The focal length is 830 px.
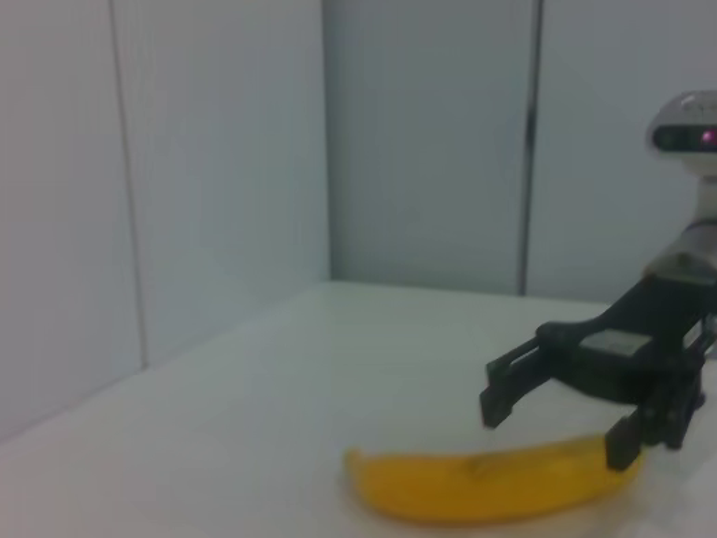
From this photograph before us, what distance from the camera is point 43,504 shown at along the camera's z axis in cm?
49.9

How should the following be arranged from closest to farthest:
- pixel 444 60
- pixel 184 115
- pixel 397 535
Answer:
pixel 397 535, pixel 184 115, pixel 444 60

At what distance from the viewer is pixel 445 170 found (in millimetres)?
979

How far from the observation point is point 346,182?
3.400 feet

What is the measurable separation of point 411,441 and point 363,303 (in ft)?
1.19

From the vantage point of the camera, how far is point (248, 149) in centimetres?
86.6

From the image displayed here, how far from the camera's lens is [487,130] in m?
0.95

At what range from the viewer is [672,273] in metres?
0.48

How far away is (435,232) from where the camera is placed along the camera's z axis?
1.00m

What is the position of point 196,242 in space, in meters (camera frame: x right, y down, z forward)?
(-0.155, -0.025, 0.794)

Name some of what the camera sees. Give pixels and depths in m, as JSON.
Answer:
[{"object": "banana", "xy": [468, 486], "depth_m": 0.478}]

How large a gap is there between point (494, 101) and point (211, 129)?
1.071 ft

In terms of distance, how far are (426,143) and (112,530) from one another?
63.2cm

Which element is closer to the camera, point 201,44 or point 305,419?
point 305,419

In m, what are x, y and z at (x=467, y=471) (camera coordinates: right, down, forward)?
(0.063, 0.118, 0.486)

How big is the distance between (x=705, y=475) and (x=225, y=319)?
48.4 centimetres

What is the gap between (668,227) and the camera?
2.929ft

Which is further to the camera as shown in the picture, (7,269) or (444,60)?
(444,60)
